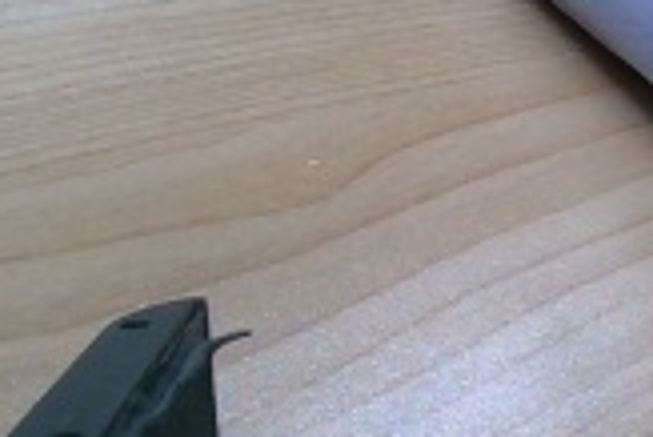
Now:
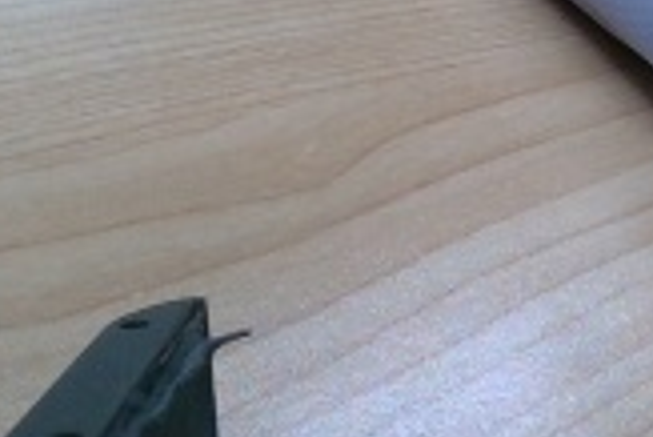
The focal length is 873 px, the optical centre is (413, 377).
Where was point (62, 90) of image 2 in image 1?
[70, 104]
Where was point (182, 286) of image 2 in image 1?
[185, 295]
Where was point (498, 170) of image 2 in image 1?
[498, 184]
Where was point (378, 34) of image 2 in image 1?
[380, 50]
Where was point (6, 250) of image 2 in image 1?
[14, 261]
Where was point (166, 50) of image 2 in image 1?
[172, 65]
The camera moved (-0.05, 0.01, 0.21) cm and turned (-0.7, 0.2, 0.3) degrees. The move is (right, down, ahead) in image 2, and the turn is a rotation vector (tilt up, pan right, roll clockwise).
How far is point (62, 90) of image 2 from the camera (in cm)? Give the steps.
Match in image 1: (70, 104)
Lens distortion: small
Without the rotation = (70, 104) rotated by (0.7, -0.2, -0.3) degrees = (64, 94)
Shift in y = 94 − 90 = 4 px, too small to triangulate
Estimated depth ≈ 13.4 cm
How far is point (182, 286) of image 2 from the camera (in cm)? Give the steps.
Match in image 1: (185, 295)
Lens distortion: small
Without the rotation = (185, 295) rotated by (0.7, -0.2, -0.3) degrees = (181, 285)
Shift in x = 181 − 182 = -1 px, too small to triangulate
Estimated depth ≈ 12.2 cm
